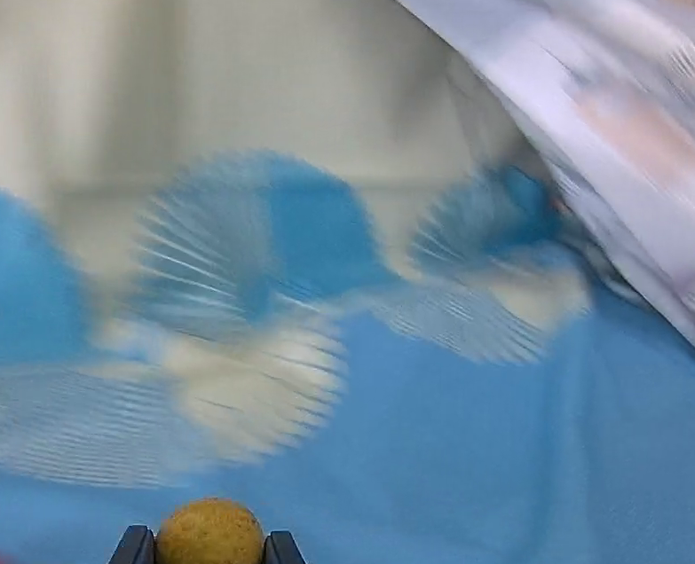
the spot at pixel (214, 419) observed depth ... 35.8 cm
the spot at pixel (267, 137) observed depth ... 53.4 cm
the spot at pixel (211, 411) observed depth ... 36.5 cm
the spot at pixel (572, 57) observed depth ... 51.6 cm
